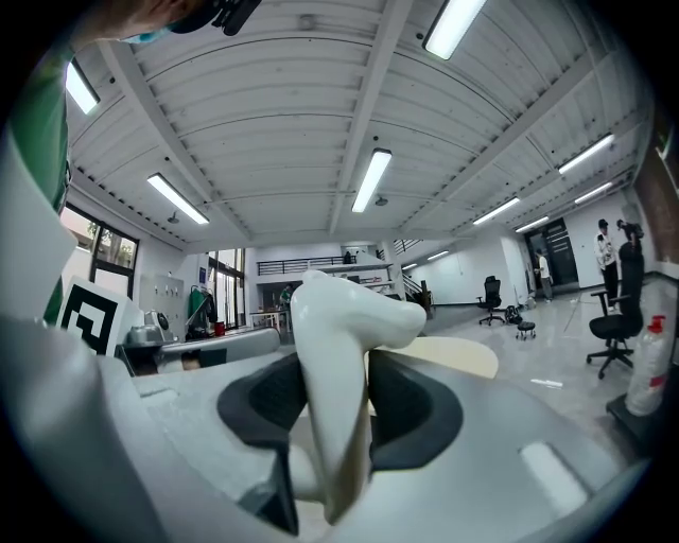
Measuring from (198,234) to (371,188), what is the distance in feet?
12.717

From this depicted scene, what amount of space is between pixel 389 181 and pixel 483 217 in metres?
2.407

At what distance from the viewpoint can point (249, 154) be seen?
4.819ft

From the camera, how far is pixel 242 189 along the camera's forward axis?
6.584 feet

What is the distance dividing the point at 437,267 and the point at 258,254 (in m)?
6.823

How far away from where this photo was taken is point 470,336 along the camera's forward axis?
2.772 m

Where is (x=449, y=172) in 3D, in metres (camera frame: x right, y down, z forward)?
(1.748, -1.651, 2.043)

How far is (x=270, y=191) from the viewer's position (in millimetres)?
2191

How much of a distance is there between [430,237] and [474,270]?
6.436 feet

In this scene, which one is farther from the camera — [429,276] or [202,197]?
[429,276]

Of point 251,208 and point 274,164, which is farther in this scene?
point 251,208

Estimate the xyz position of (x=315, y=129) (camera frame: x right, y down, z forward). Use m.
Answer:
(-0.269, -1.528, 1.345)

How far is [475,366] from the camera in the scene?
589 millimetres

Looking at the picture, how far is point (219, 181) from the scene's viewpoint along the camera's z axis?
1727 mm

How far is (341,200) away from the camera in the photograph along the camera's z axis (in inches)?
95.24

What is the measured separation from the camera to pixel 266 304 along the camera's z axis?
5.979m
